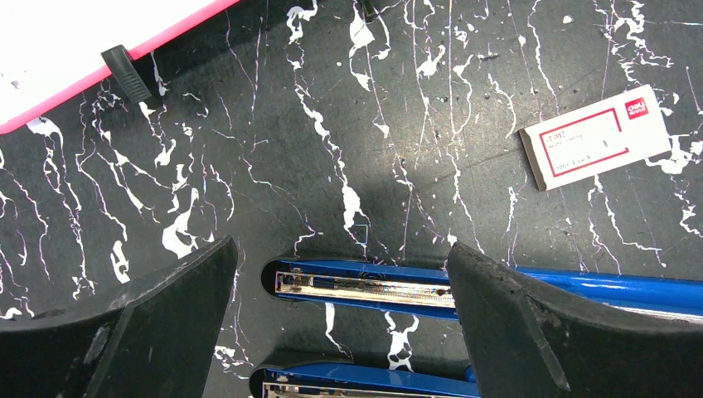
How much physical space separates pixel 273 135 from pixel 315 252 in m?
0.083

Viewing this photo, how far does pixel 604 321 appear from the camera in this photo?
66 millimetres

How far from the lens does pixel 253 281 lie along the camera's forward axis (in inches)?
9.82

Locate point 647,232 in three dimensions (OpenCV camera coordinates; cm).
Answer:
(17.9, 1.8, 20.9)

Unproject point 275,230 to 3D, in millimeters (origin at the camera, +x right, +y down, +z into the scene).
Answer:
(-47, 19, 244)

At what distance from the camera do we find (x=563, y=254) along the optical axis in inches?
8.56

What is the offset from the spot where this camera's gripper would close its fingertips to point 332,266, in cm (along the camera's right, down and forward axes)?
(-0.5, 2.1, 6.5)

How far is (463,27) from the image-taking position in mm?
217

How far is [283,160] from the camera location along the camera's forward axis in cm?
24.0

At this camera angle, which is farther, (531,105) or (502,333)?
(531,105)

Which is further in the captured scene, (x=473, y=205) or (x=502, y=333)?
(x=473, y=205)

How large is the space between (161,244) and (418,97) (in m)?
0.206

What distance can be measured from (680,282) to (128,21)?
1.134ft

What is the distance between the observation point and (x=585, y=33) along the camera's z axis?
8.14 inches

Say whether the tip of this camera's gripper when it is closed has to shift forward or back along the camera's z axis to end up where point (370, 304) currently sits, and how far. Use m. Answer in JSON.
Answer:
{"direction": "forward", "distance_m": 0.062}

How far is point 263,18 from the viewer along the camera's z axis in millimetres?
235

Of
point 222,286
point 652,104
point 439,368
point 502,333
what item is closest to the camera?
point 502,333

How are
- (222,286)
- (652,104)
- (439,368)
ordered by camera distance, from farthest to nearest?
(439,368) > (652,104) > (222,286)

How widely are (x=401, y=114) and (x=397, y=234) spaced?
0.076 m

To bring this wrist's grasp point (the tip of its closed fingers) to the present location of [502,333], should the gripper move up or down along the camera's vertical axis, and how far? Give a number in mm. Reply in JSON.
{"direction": "down", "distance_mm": 18}

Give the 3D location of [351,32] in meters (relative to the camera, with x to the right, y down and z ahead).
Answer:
(0.004, -0.108, 0.227)

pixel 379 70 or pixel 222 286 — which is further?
pixel 379 70

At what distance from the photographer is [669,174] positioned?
20.5 centimetres

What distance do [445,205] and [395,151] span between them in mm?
47

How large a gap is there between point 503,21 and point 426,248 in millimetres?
146

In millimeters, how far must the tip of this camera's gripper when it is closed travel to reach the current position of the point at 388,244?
90

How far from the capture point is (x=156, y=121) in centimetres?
25.2
